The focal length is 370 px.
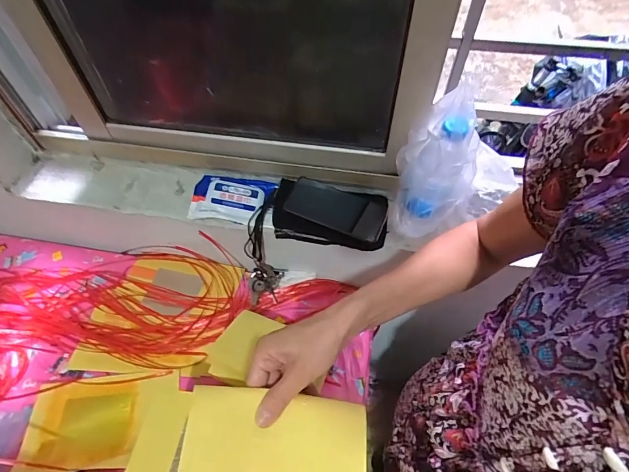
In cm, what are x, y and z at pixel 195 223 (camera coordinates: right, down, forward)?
(-21.6, -2.2, 66.7)

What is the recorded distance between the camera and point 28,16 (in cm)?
52.8

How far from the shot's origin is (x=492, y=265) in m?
0.43

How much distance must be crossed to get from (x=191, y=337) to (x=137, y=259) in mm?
228

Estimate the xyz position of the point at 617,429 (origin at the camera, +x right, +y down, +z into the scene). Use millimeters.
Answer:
(163, 104, 199)

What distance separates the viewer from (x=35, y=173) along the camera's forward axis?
0.74m

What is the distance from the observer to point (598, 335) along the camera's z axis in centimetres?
21.5

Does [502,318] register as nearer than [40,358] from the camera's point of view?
Yes

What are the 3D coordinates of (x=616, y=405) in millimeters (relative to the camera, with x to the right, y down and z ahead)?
(163, 92, 200)

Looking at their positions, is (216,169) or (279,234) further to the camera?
(216,169)

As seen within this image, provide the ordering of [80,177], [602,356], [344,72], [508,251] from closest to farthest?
[602,356] < [508,251] < [80,177] < [344,72]

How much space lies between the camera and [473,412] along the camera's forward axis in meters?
0.32

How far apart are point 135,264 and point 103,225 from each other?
0.10m

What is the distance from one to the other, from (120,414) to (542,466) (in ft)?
1.97

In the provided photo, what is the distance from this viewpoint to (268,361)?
0.35 meters

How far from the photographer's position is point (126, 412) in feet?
1.97

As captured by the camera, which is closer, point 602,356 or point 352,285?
point 602,356

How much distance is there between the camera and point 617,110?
236 mm

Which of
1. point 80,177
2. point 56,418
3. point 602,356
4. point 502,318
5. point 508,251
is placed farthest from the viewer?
point 80,177

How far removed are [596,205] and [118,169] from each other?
767 mm

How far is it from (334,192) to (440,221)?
193mm

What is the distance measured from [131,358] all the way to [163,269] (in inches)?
7.26

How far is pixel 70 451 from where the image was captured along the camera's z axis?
0.56 metres
